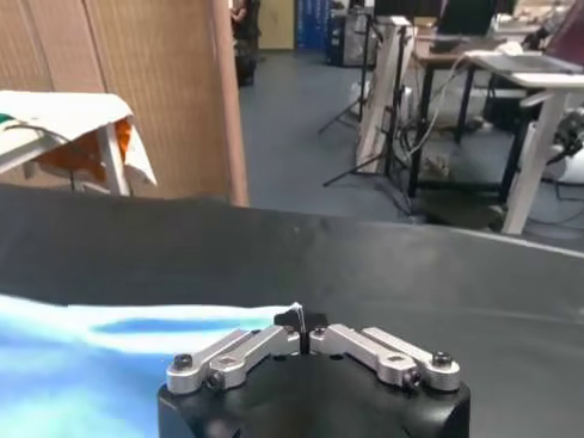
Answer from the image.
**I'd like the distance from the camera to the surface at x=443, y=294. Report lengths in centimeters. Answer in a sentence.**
The distance from the camera to the surface at x=443, y=294 is 37.0 centimetres.

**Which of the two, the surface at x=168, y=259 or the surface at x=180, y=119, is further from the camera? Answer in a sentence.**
Of the surface at x=168, y=259 and the surface at x=180, y=119, the more remote from the camera is the surface at x=180, y=119.

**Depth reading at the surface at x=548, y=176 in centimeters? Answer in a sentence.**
The distance between the lens and the surface at x=548, y=176 is 239.0 centimetres.

